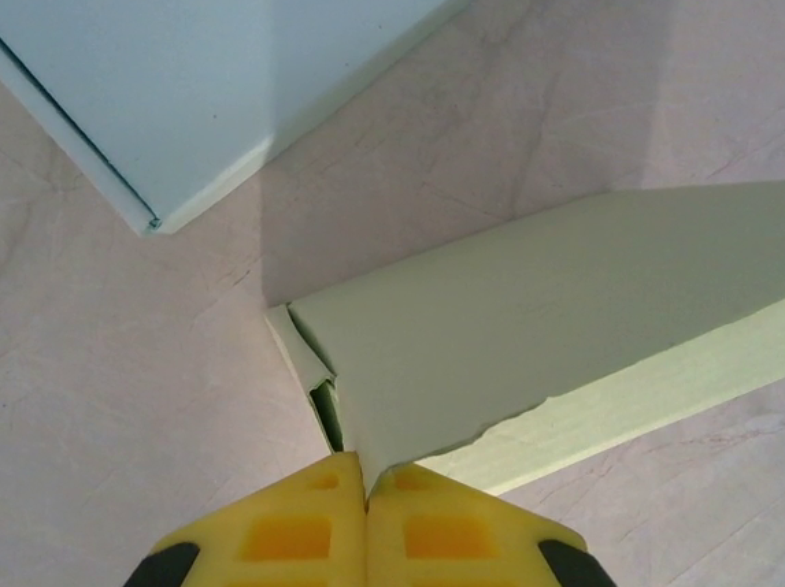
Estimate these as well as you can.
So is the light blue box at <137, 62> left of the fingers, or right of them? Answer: Left.
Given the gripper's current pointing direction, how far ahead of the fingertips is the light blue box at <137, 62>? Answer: Approx. 9.6 centimeters.
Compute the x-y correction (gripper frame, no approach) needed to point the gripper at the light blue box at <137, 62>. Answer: Left by 6.4 centimeters, up by 6.2 centimeters.
